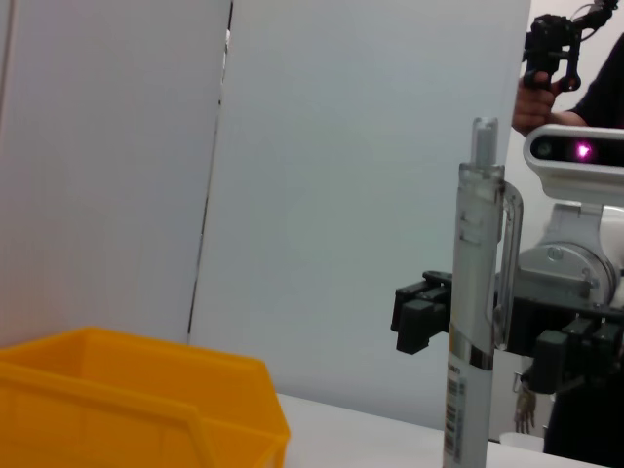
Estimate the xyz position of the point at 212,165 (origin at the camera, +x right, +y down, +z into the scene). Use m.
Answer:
(-0.126, -0.096, 0.800)

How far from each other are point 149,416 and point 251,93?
1.702ft

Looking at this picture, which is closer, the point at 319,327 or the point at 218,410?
the point at 218,410

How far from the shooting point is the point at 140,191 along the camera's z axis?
0.63m

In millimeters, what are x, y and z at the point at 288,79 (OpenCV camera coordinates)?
(-23, -213, 807)

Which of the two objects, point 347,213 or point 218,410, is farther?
point 347,213

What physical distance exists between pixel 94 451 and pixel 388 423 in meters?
0.41

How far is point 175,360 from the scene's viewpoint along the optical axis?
53.8 cm

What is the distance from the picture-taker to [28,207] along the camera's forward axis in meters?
0.48

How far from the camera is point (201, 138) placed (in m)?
0.75

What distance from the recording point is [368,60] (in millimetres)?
790

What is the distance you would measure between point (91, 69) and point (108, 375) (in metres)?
0.28

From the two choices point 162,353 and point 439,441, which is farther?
point 439,441

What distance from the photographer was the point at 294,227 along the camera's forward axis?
31.99 inches

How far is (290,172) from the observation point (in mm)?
811

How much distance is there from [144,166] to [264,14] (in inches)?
12.16

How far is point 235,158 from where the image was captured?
82.1 cm

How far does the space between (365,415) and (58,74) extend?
0.53 m

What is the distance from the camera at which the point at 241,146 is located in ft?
2.69

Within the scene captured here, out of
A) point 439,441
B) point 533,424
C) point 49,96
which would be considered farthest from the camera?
point 533,424

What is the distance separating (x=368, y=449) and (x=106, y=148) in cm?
41.8

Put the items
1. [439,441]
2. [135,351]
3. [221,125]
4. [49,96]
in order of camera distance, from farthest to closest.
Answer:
[221,125]
[439,441]
[135,351]
[49,96]

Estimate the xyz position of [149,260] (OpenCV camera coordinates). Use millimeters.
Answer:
(-176, 28, 674)
